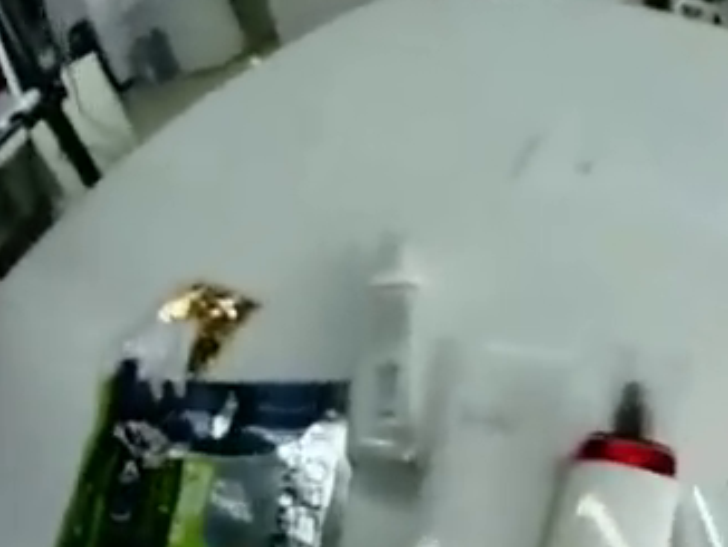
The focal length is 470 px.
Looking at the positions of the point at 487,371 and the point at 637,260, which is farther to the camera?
the point at 637,260

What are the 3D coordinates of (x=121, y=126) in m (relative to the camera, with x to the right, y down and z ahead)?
(-0.952, -0.616, 1.640)

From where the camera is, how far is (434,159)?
0.33 metres

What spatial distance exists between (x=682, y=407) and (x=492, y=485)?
0.302 feet

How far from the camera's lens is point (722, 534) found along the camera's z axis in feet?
0.40

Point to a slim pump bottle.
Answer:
(391, 351)

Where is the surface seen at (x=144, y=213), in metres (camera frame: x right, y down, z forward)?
(-0.195, -0.060, 0.389)

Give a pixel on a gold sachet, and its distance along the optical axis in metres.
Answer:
(206, 311), 0.267 metres

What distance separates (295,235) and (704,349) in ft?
0.80

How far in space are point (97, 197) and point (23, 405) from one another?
26.5 centimetres

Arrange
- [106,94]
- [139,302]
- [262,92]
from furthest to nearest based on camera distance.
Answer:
[106,94]
[262,92]
[139,302]

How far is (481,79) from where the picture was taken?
426 mm

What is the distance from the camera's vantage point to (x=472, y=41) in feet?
1.70

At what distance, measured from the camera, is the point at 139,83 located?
3598mm

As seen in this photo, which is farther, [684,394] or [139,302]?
[139,302]

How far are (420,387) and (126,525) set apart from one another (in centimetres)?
15.4

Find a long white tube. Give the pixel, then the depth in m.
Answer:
(432,530), 0.157 m

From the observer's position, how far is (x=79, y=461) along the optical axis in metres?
0.22

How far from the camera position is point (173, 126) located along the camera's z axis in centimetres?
53.8

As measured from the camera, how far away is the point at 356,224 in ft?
0.97

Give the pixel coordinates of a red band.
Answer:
[626,454]
